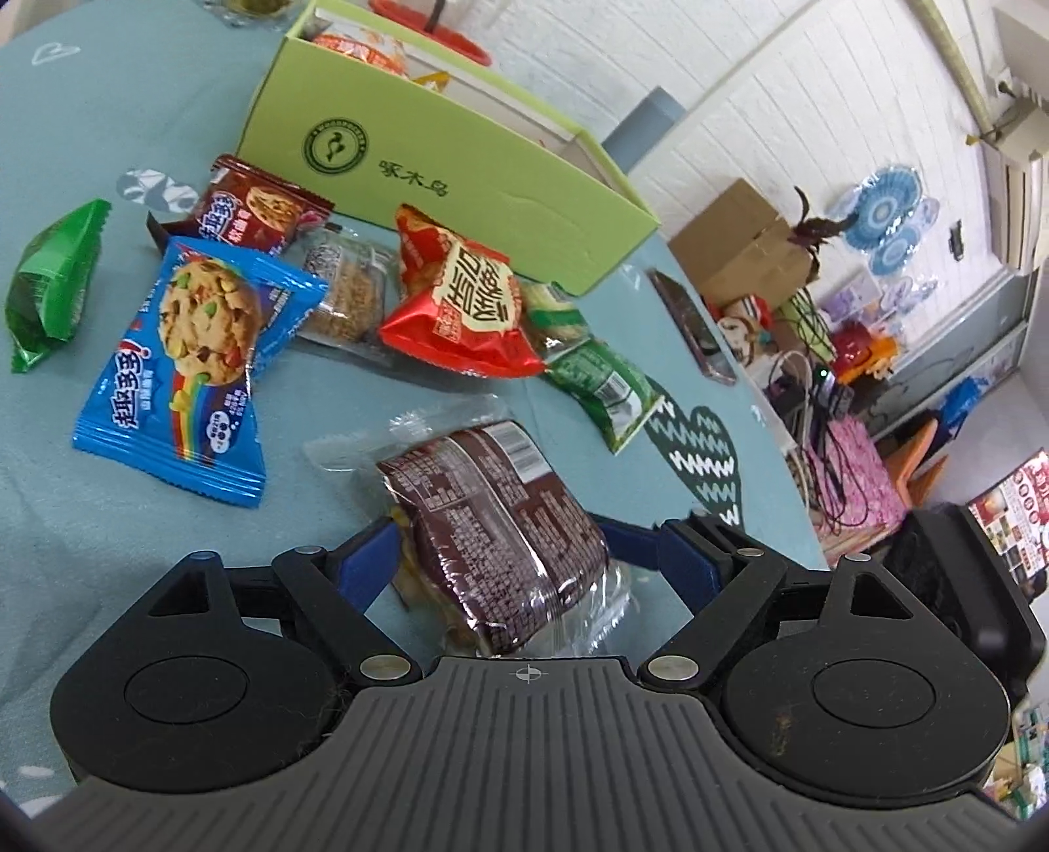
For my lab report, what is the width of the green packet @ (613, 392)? The green packet @ (613, 392): about 4.2 centimeters.
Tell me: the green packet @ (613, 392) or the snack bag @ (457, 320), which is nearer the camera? The closer one is the snack bag.
